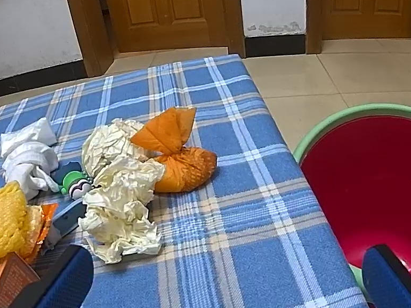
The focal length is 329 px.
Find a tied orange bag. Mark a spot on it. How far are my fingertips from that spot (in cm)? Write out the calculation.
Where the fingertips would meet: at (228, 244), depth ≈ 12.9 cm
Tied orange bag: at (180, 157), depth ≈ 26.3 cm
Ahead = object depth − fingertip depth = 26.3 − 12.9 = 13.4 cm
Right of the fingertips ≈ -3.8 cm
Down from the fingertips ≈ -3.4 cm
Distance = √(ahead² + right² + down²) = √(13.4² + (-3.8)² + (-3.4)²) = 14.3 cm
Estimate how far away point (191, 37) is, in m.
1.998
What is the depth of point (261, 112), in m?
0.345
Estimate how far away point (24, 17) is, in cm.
162.1
